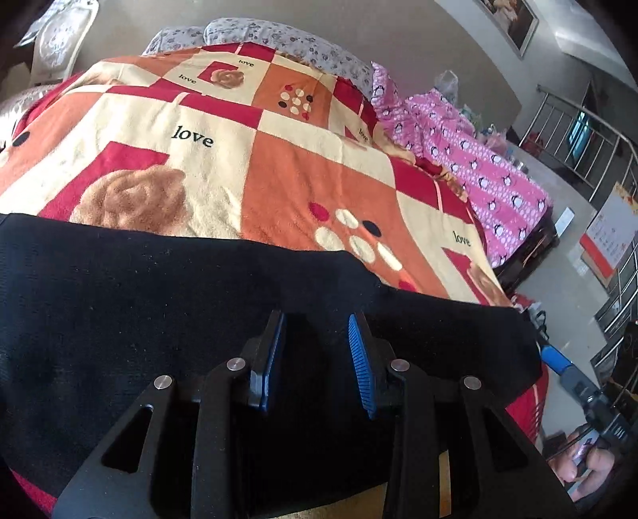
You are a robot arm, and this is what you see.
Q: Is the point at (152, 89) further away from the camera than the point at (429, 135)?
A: No
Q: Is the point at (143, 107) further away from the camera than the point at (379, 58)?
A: No
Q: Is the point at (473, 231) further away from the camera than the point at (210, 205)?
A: Yes
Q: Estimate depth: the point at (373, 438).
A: It's roughly 9.5 centimetres from the lens.
